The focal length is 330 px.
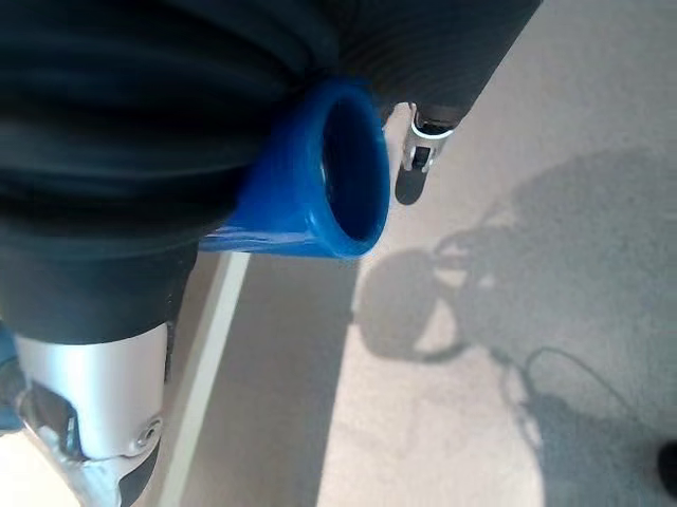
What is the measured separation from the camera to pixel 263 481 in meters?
0.552

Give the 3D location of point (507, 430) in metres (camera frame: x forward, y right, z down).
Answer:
(0.394, 0.219, 0.189)

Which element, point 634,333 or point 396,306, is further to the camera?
point 396,306

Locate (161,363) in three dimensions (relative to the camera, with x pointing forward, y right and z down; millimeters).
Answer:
(97, -47, 27)

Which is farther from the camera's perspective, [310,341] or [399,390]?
[310,341]

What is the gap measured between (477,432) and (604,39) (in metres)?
0.591

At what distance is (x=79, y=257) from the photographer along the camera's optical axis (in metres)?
0.062

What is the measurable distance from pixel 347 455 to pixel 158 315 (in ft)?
1.592

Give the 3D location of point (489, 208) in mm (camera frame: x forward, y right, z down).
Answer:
(495, 248, -91)

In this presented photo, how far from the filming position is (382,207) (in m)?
0.088

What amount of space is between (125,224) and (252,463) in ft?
2.032

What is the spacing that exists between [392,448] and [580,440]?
0.215 metres

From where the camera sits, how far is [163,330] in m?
0.093

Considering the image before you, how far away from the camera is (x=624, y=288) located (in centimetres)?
38.3

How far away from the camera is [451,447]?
42.0cm

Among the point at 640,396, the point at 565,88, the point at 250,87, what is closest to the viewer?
the point at 250,87

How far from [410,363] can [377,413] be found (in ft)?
0.287

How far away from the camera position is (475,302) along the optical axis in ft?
1.503

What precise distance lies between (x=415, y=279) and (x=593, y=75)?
38.9cm

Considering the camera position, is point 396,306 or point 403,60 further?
point 396,306

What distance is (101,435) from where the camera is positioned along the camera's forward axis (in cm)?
9.2

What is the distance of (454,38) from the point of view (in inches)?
2.85

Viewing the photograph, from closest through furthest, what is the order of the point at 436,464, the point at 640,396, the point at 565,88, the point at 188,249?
1. the point at 188,249
2. the point at 640,396
3. the point at 436,464
4. the point at 565,88
